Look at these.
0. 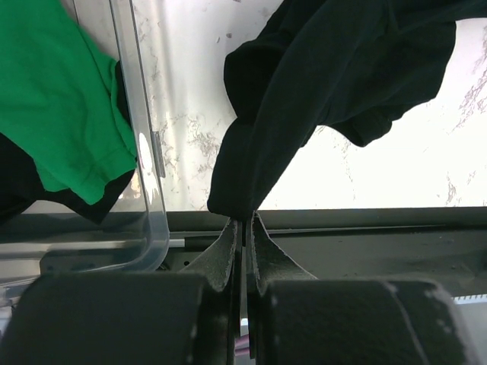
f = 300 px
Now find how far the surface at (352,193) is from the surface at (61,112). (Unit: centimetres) Around 31.8 cm, point to point.
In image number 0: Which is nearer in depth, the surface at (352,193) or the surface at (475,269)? The surface at (352,193) is closest.
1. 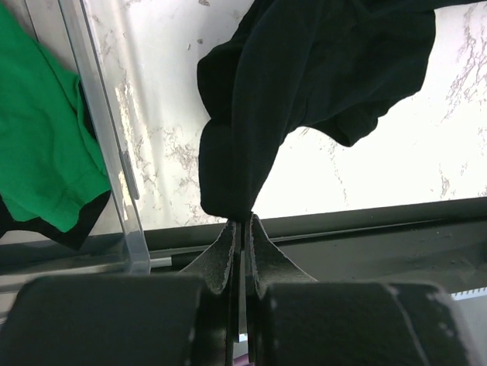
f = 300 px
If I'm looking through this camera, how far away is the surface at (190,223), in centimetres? 32.7 cm or so.
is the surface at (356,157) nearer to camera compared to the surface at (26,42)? No.
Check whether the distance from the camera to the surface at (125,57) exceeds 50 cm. No.
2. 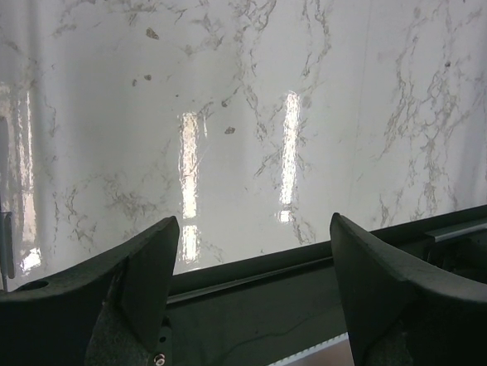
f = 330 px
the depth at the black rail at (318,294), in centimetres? Estimated at 41.8 cm.
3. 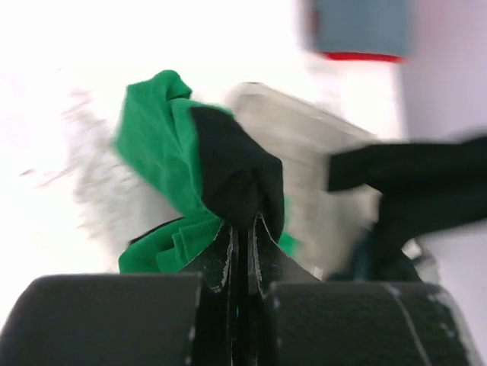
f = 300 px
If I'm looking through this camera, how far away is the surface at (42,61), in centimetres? About 36.3 cm from the camera.
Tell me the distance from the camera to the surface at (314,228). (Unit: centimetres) Estimated at 57.3 cm.
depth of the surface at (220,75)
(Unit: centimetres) The camera is 48.4 cm from the surface at (220,75).
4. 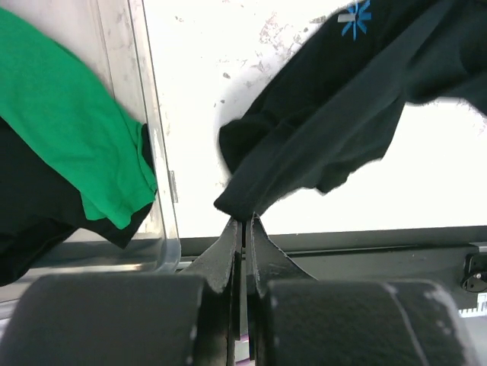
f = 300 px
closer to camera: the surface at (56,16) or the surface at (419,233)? The surface at (56,16) is in front.
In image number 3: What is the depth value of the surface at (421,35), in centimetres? Roughly 72.0 cm.
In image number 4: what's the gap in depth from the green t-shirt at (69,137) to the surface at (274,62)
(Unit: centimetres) Around 9.6 cm deeper.
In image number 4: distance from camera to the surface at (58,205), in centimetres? It's roughly 31.8 cm from the lens.
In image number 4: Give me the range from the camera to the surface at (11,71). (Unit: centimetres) Its depth is about 28.3 cm.
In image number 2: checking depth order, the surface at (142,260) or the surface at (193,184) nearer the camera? That's the surface at (142,260).
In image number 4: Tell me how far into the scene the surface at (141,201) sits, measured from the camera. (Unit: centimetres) I'd say 35.2 cm.
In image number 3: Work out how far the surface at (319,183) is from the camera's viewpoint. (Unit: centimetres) It's roughly 58.2 cm from the lens.
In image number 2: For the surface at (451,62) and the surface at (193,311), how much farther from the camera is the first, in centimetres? About 9.7 cm further away.
